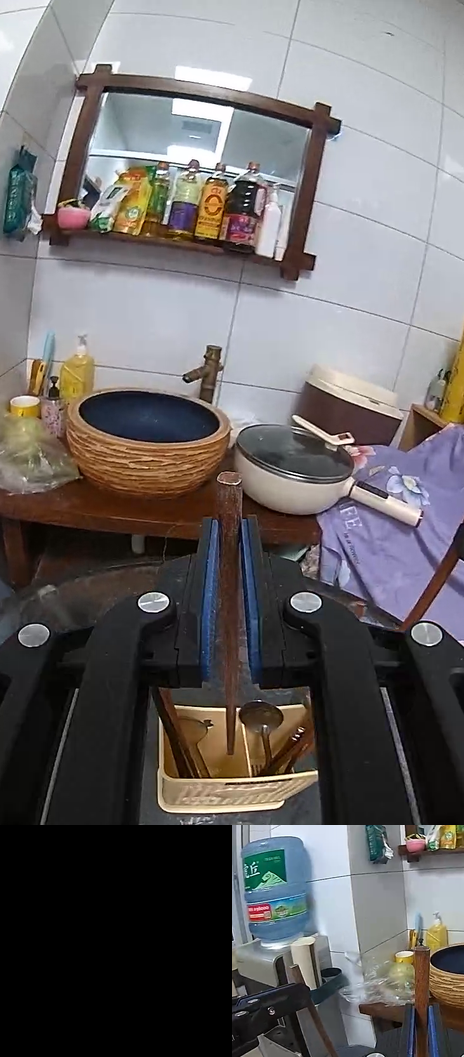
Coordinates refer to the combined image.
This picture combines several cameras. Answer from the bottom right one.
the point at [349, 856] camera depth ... 87.9 cm
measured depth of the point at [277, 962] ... 84.8 cm
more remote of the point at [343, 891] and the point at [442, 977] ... the point at [343, 891]
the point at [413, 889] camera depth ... 117.4 cm
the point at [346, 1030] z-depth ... 115.9 cm
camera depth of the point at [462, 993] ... 70.5 cm
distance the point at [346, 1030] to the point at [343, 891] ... 65.1 cm
